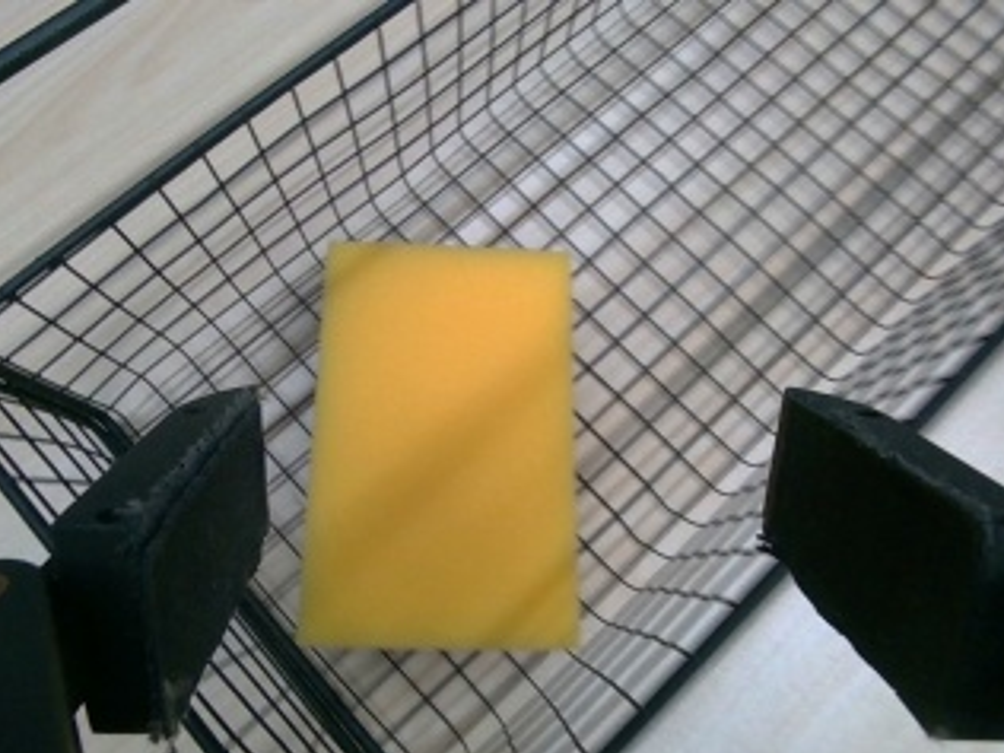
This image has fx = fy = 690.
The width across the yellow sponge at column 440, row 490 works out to 6.5 cm.
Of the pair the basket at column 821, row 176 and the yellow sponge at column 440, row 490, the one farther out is the basket.
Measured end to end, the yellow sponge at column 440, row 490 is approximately 10.1 cm.
